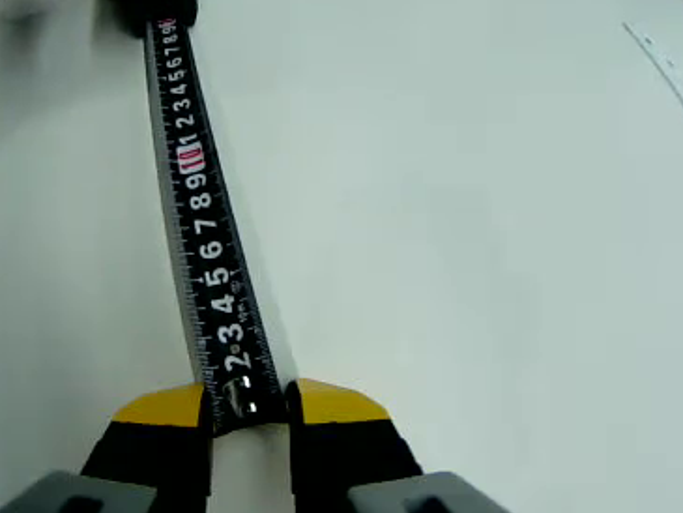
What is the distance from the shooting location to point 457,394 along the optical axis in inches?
5.63

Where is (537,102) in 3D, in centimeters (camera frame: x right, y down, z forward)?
(12.4, -8.5, 20.5)

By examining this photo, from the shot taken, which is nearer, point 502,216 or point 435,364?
point 435,364

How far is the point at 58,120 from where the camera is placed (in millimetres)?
153

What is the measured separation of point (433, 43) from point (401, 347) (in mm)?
171

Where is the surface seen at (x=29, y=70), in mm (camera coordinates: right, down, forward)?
(-182, -108, 160)

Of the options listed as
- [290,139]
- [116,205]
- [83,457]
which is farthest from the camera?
[290,139]

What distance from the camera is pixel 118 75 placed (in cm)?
16.7

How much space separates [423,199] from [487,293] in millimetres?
49

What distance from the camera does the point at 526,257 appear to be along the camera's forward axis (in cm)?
16.7

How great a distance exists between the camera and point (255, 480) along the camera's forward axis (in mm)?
121

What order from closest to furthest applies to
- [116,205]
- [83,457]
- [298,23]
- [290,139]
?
[83,457], [116,205], [290,139], [298,23]

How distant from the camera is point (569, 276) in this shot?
0.553 feet

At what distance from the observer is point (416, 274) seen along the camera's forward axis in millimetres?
156

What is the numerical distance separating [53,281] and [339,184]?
127 millimetres

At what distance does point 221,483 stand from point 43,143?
174mm

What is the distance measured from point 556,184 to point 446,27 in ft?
0.392

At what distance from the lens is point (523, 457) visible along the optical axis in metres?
0.138

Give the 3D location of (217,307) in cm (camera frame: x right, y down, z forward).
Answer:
(-3.9, 1.7, 12.2)

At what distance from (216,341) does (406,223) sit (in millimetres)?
89

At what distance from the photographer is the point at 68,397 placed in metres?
0.116

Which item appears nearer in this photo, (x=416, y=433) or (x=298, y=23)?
(x=416, y=433)

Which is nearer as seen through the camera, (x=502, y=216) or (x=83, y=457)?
(x=83, y=457)
